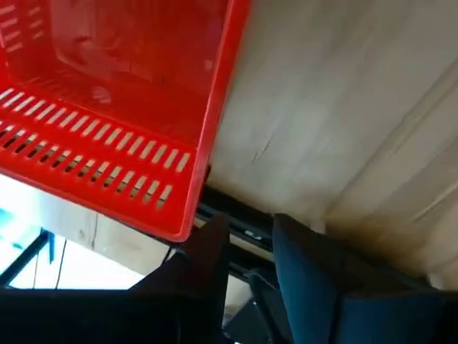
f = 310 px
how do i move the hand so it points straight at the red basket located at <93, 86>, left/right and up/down Move 11.2 cm to the left and 3.9 cm up.
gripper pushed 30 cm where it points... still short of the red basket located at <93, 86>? nope
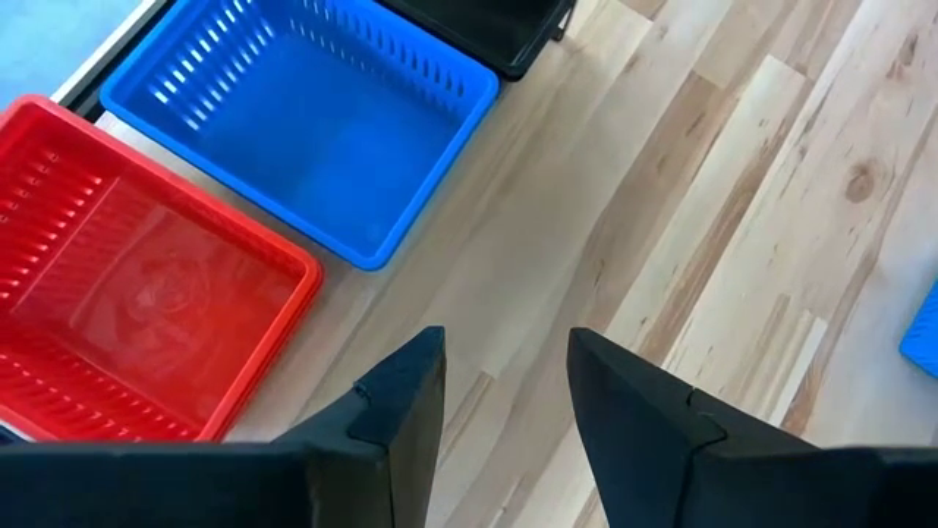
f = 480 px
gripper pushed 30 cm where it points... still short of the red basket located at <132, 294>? nope
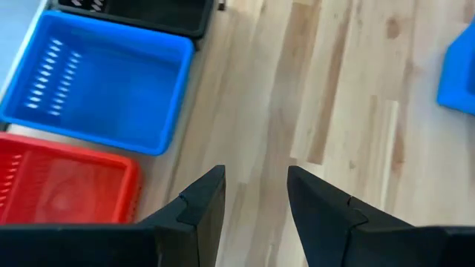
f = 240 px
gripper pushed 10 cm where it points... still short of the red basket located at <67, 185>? yep
